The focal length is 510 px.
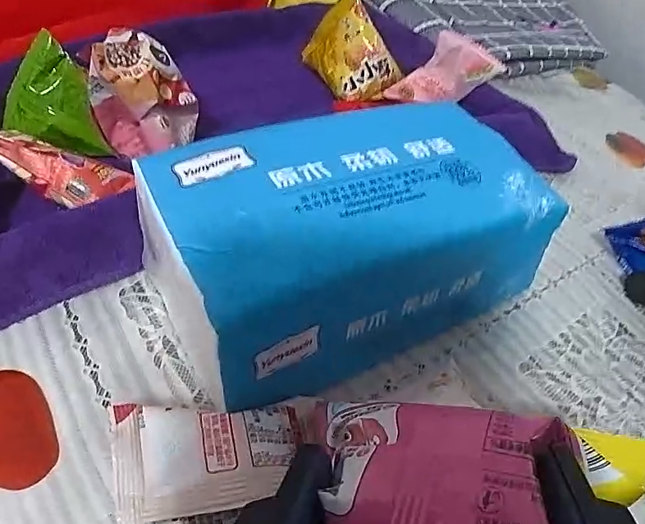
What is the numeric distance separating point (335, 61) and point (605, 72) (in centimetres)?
52.0

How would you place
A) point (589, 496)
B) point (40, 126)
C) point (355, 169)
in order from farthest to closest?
point (40, 126) > point (355, 169) > point (589, 496)

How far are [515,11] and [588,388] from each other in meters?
0.473

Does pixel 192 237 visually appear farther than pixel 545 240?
No

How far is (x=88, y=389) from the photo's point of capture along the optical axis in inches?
6.69

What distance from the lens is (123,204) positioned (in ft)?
0.621

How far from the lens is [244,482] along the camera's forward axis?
133 millimetres

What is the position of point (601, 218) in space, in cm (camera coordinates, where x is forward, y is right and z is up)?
(28.7, 17.5, 3.2)

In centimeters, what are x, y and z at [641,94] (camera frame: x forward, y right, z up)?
(59.1, 43.6, 25.9)

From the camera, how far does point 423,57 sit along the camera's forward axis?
0.353m

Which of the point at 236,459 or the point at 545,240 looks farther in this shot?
the point at 545,240

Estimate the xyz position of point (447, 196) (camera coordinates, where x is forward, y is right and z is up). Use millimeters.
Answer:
(175, 44, 24)

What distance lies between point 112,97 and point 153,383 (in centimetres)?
13.1

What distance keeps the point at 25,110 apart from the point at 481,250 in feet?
0.796

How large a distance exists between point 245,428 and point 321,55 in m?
0.273

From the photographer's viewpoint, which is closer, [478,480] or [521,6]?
[478,480]

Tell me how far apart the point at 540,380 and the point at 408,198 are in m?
0.096

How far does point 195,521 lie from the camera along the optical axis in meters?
0.126

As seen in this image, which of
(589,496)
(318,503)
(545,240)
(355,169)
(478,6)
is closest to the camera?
(589,496)

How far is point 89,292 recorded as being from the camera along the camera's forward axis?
0.659 ft

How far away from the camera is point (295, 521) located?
86 mm

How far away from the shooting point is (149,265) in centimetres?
19.9

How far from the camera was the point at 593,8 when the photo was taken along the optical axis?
600 millimetres
